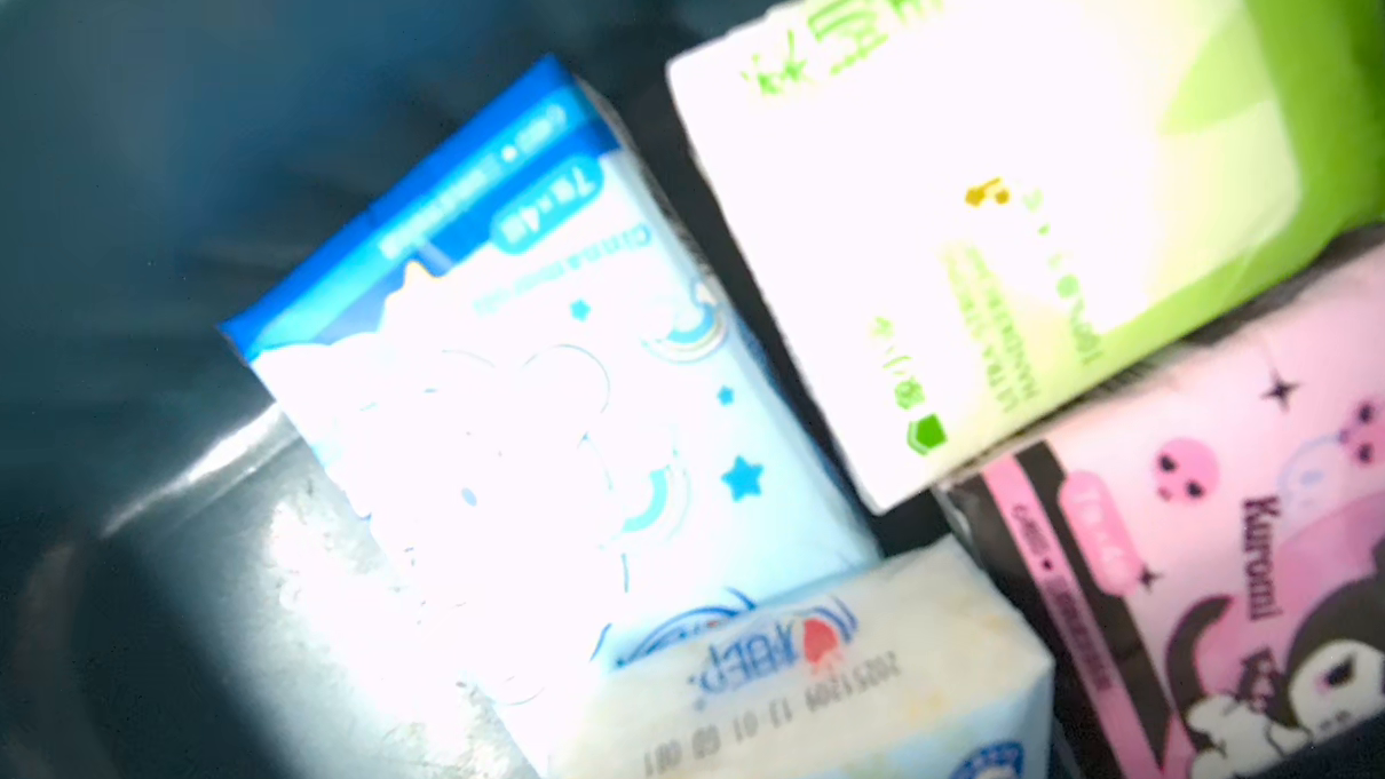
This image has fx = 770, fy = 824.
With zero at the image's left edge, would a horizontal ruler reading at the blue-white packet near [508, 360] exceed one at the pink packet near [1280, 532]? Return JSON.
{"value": "no"}
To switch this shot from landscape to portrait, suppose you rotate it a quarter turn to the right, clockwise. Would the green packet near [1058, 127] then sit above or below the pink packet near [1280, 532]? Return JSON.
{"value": "above"}
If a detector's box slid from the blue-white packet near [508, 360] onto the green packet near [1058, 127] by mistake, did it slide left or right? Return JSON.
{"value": "right"}
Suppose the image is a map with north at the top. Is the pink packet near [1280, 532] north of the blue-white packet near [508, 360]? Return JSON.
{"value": "no"}
